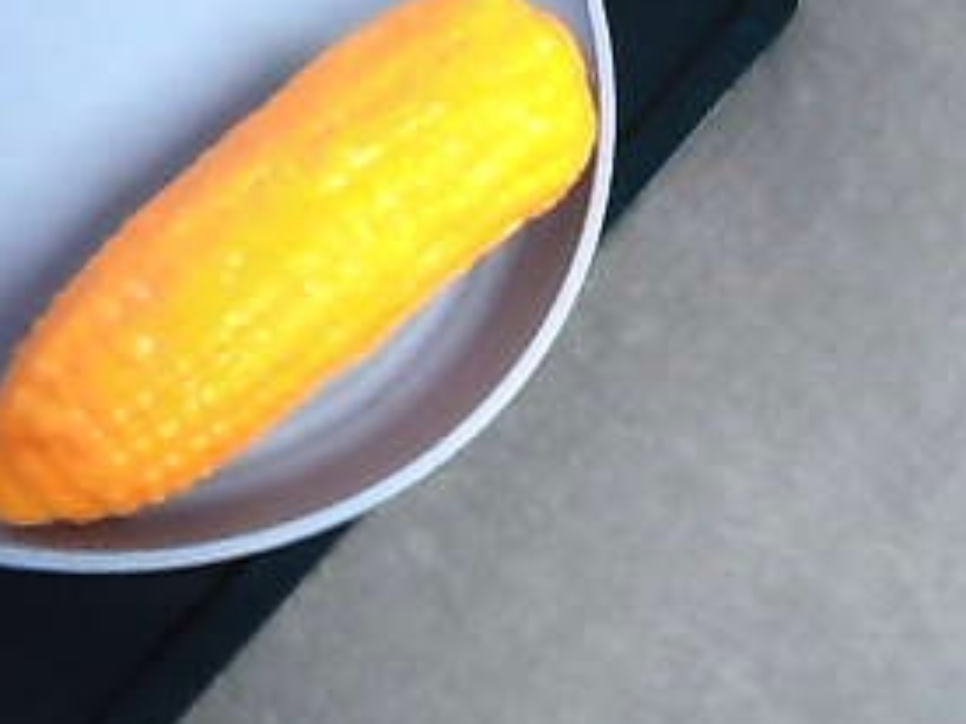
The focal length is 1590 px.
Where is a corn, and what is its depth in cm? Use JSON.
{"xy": [435, 127], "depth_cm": 30.0}
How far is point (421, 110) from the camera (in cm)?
30.0
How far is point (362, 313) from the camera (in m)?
0.30
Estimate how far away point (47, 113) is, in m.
0.32
